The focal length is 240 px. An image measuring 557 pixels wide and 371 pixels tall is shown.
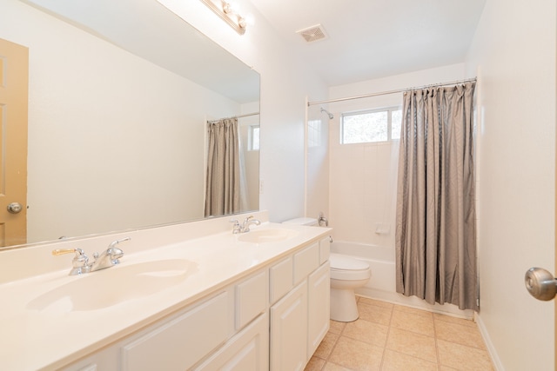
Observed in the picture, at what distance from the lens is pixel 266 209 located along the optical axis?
1.95 m

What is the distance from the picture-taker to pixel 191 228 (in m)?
1.31

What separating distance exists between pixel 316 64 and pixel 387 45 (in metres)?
0.71

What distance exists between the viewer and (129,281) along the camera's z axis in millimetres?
866

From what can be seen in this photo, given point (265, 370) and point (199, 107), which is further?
point (199, 107)

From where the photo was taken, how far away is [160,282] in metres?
0.89

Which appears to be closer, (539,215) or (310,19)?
(539,215)

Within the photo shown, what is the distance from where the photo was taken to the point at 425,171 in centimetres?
225

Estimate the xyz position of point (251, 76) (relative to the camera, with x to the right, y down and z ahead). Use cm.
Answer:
(-20, -80, 177)

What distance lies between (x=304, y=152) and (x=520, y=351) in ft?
6.66

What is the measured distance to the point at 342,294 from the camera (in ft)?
6.77

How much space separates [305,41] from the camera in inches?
87.4

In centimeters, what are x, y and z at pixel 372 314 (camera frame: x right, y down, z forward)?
(84, 116, 216)

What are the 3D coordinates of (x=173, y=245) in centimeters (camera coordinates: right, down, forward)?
(-51, 29, 118)

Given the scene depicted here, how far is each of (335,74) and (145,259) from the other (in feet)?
9.09

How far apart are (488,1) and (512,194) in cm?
140

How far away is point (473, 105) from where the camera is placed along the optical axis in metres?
2.11

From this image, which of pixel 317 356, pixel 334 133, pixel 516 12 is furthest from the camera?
pixel 334 133

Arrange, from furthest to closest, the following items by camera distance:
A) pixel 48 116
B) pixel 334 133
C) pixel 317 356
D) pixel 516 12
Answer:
pixel 334 133 > pixel 317 356 > pixel 516 12 > pixel 48 116

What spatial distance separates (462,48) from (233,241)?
108 inches

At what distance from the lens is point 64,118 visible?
866 millimetres

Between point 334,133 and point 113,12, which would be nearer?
point 113,12

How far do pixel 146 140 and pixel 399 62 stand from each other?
8.67 ft
